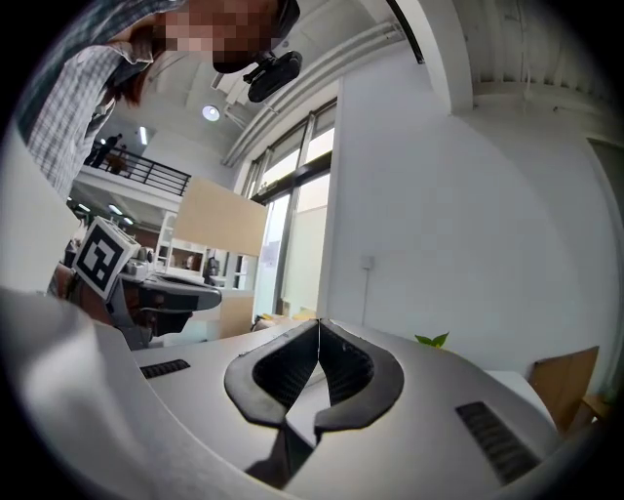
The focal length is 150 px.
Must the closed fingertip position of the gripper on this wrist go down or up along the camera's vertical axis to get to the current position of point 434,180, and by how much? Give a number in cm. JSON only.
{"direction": "up", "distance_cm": 47.3}

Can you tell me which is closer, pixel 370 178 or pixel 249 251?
pixel 370 178

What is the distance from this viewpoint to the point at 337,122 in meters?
1.471

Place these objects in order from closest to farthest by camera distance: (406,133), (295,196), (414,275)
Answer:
1. (414,275)
2. (406,133)
3. (295,196)

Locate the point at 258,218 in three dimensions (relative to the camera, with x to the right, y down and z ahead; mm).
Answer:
(-735, -363, 1728)

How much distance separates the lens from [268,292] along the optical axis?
2054 mm

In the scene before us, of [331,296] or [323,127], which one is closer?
[331,296]

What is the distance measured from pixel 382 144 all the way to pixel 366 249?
2.946ft

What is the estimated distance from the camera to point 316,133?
242.4cm

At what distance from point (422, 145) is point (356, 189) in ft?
2.000

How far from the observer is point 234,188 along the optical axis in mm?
3735

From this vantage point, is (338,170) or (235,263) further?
(235,263)

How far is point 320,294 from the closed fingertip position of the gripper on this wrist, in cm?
102.4

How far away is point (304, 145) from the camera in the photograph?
2332 millimetres

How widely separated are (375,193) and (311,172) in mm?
1289

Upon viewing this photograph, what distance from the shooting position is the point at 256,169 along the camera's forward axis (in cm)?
389.6

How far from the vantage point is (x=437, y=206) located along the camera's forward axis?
0.704 m

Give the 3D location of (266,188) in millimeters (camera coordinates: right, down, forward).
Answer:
(-1025, -1162, 2719)

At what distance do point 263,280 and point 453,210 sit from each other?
2.385 meters

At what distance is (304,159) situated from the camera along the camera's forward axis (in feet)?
7.456

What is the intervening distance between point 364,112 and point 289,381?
199.3 centimetres

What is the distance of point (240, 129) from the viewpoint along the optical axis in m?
3.746

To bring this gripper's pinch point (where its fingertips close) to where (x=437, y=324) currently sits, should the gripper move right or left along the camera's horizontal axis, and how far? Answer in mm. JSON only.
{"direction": "right", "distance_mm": 617}

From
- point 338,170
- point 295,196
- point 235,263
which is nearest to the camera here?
point 338,170

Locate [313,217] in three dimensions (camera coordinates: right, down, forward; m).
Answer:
(-0.063, -0.386, 1.846)

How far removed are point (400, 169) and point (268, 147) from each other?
4.059m

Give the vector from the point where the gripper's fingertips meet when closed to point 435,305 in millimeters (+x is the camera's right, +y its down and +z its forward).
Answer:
(612, 245, 512)
